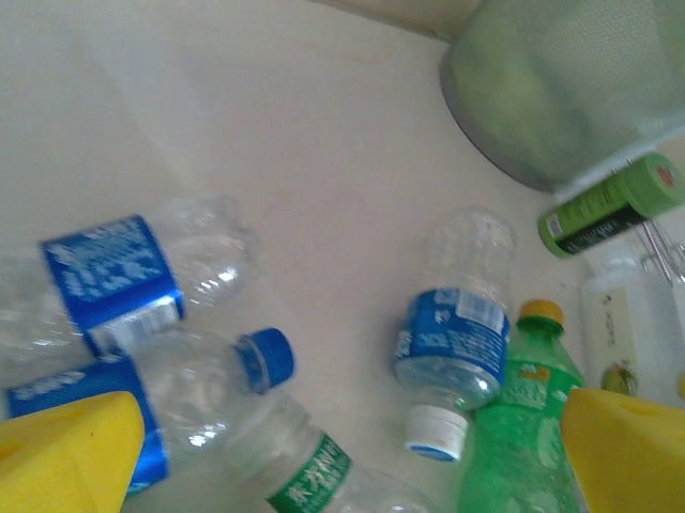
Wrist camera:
**Question:** When the gripper slides sideways to push the green bottle seen at <519, 472>, which side of the gripper trails, right or left, from the camera's view?
**Answer:** left

**Question:** Suppose the left side of the image were blacked out. Would the green bottle seen at <519, 472> be hidden?
**Answer:** no

